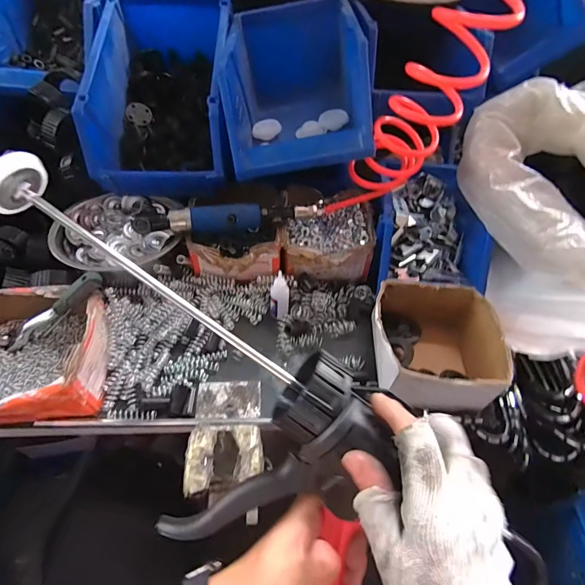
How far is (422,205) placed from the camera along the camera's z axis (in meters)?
0.607

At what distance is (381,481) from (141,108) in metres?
0.682

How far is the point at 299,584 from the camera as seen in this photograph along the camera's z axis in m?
0.222

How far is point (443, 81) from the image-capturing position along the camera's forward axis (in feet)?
1.404

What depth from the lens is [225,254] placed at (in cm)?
56.4

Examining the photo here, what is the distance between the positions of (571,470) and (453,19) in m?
0.523

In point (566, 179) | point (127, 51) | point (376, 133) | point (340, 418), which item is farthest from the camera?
point (127, 51)

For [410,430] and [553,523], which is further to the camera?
[553,523]

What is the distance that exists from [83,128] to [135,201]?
0.396 ft

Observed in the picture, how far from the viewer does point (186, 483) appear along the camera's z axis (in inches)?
13.69

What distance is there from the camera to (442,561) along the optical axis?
0.188m

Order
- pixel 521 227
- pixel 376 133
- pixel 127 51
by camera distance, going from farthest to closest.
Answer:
1. pixel 127 51
2. pixel 376 133
3. pixel 521 227

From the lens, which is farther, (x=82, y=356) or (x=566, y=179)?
(x=566, y=179)

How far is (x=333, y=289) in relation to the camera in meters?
0.532

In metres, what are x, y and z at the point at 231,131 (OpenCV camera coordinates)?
(-0.087, -0.229, 0.511)

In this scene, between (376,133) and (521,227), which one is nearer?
(521,227)

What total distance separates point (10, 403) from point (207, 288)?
257 mm

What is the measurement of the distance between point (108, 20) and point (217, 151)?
30.1cm

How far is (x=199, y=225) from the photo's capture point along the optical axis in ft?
1.660

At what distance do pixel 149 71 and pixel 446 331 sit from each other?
666 mm

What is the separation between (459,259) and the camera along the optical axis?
0.551 meters

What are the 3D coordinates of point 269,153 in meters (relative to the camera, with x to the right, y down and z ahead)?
(-0.032, -0.196, 0.507)

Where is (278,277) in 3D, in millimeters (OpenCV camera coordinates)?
(-18, -20, 479)
